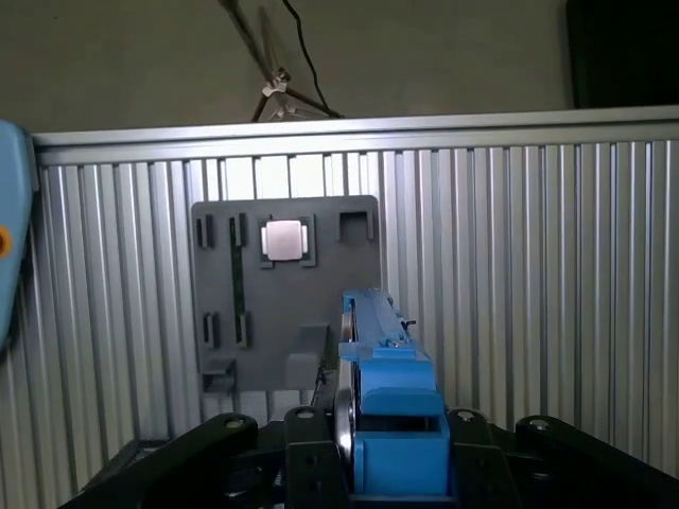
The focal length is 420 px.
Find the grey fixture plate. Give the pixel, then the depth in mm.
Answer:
[216, 286], 464 mm

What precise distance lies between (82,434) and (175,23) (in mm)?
1192

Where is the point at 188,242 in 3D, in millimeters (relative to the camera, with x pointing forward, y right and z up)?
(468, -173, 16)

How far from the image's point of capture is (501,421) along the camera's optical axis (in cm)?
48.1

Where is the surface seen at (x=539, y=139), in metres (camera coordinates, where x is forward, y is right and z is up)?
(0.461, 0.221, 0.131)

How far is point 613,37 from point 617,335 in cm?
102.6

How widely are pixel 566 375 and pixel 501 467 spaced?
0.468 meters

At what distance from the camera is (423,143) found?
46.1 centimetres

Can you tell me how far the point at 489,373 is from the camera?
18.77 inches

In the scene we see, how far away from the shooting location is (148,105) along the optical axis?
1.243 meters

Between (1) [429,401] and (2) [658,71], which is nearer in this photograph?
(1) [429,401]

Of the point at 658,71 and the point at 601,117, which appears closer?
the point at 601,117

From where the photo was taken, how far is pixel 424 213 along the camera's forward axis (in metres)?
0.466

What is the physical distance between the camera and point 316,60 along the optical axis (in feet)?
3.998

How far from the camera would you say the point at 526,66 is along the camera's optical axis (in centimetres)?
121.7

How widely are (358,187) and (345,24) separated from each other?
37.99 inches

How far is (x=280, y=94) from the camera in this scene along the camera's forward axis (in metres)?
0.926

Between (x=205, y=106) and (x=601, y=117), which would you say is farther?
(x=205, y=106)
